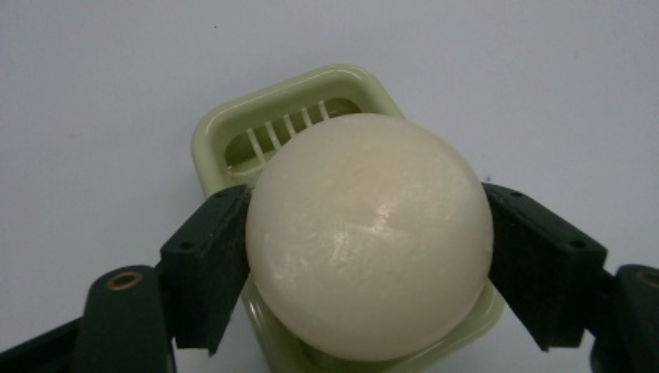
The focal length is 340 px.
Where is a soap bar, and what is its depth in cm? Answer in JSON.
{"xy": [369, 233], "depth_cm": 7.4}
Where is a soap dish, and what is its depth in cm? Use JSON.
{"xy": [251, 126], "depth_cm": 15.0}
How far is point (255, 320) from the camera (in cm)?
11.0
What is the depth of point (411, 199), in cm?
7.7
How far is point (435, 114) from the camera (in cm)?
18.0
